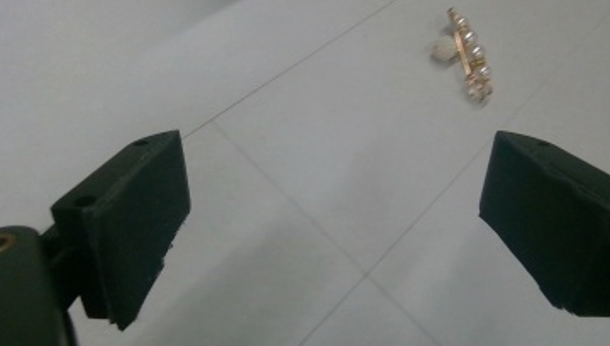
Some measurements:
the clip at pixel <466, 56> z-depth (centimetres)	18.7
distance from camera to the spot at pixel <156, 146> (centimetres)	8.4
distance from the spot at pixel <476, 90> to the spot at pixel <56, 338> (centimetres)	18.7
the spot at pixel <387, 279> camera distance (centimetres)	13.5
